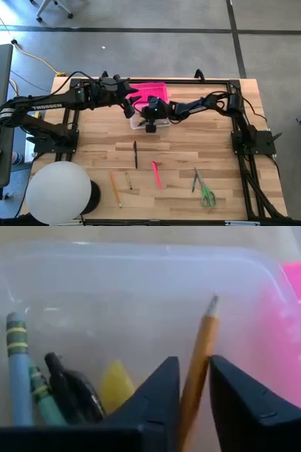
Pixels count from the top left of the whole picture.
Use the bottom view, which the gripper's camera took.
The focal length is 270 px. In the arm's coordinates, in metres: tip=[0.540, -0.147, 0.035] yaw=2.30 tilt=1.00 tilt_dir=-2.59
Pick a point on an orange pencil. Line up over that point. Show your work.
Orange pencil: pixel (205, 337)
Going straight down, the gripper lands at: (172, 392)
Error right in the picture ≈ 0.002 m
Error up in the picture ≈ 0.008 m
Picture right, in the arm's axes = (cos(yaw), sin(yaw)) = (cos(2.30), sin(2.30)) = (-0.666, 0.746)
Picture up, in the arm's axes = (-sin(yaw), cos(yaw)) = (-0.746, -0.666)
Move = error right × picture right + error up × picture up = 0.002 × (-0.666, 0.746) + 0.008 × (-0.746, -0.666) = (-0.007, -0.004) m
Target = tip + move = (0.540, -0.147) + (-0.007, -0.004) = (0.533, -0.151) m
Length of the move = √((-0.007)² + (-0.004)²) = 0.008 m
Lined up before moving (within 0.02 m)? 0.008 < 0.02, so yes
